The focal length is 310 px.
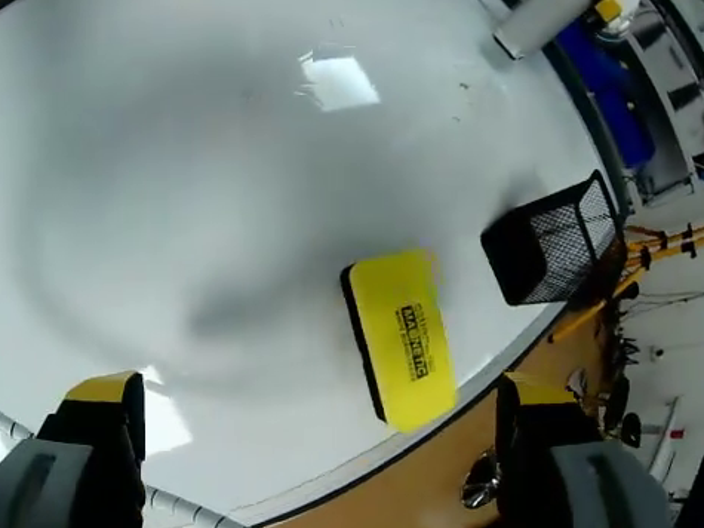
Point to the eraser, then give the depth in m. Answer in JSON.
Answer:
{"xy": [402, 334], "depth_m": 0.177}

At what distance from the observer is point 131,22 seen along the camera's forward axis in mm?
158

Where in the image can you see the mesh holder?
[553,239]

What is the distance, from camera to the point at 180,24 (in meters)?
0.175

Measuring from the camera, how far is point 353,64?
227mm

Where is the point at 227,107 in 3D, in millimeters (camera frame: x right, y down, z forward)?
(-84, -107, 183)

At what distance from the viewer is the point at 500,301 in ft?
0.809

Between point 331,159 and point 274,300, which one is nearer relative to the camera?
point 274,300

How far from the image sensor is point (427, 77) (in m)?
0.256

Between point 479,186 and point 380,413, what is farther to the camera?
point 479,186

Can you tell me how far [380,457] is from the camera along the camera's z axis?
190 mm

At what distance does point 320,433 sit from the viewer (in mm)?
178

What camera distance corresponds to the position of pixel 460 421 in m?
1.148

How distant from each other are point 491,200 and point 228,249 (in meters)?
0.221

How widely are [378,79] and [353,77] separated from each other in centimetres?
2.4

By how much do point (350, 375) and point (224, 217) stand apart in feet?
0.412

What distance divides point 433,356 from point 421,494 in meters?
1.283

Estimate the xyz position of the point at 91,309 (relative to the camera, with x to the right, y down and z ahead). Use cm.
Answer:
(-15.1, 3.0, 13.5)
